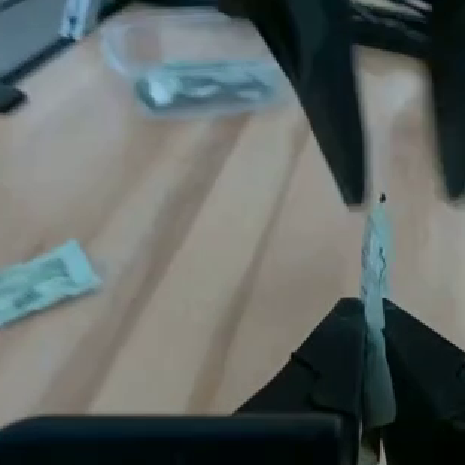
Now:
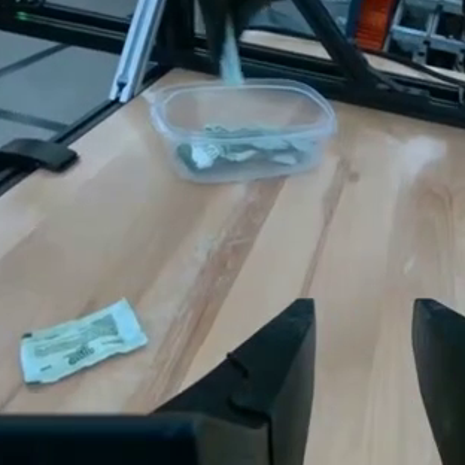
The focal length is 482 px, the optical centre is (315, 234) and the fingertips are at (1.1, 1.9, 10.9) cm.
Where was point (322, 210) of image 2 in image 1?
[289, 148]
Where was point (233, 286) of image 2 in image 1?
[191, 229]
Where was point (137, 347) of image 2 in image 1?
[90, 289]
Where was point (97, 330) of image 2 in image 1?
[45, 273]
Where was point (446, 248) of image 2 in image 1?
[420, 184]
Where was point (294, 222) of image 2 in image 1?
[258, 161]
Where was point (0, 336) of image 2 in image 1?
out of view
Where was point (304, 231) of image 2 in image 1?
[269, 171]
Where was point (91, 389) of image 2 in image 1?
[41, 334]
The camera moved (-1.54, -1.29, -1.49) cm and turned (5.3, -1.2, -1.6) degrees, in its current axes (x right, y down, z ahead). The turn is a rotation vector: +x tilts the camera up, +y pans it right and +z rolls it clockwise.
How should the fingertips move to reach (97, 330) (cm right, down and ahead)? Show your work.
Match in image 1: (45, 273)
Lens distortion: small
Corrected for the turn = (45, 273) rotated by (-5.3, 1.2, 1.6) degrees = (54, 310)
Shift in x = 54 - 97 = -43 px
Pixels from centre = 54 - 315 = -261 px
Depth = (focal length * move right - pixels from centre * move ahead) / shift = (482 * (-1.54) - (-261) * (-1.49)) / (-43) = (-742.28 - 388.89) / (-43) = -1131.17 / (-43) = 26.3 cm
Right of the camera = (x - centre x) * depth / focal length = (97 - 315) * 26.3 / 482 = -11.9 cm
Down from the camera = (y - centre y) * depth / focal length = (330 - 234) * 26.3 / 482 = 5.2 cm
From the fingertips = (right, down, depth) - fingertips = (-11.9, 5.2, 26.3) - (1.1, 1.9, 10.9) = (-13.0, 3.3, 15.4) cm
Would the fingertips close on that exact spot? no
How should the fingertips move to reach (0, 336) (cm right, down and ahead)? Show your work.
Match in image 1: out of view, so can't triangulate
Depth: about 25.1 cm
Right of the camera: about -16.6 cm
Down from the camera: about 5.4 cm
From the fingertips = (right, down, depth) - fingertips = (-16.6, 5.4, 25.1) - (1.1, 1.9, 10.9) = (-17.7, 3.5, 14.2) cm
Would the fingertips close on that exact spot? no
